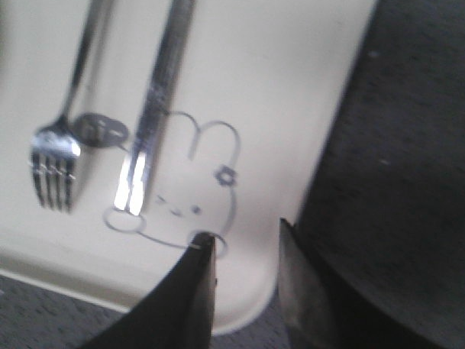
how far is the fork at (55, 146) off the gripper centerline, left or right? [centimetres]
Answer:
Best guess: 10.1 cm to the left.
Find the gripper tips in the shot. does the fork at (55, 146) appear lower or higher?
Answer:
In the shot, the fork at (55, 146) appears higher than the gripper tips.
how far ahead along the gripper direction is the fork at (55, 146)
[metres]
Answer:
Around 0.088 m to go.
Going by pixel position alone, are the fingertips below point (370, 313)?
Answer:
No.
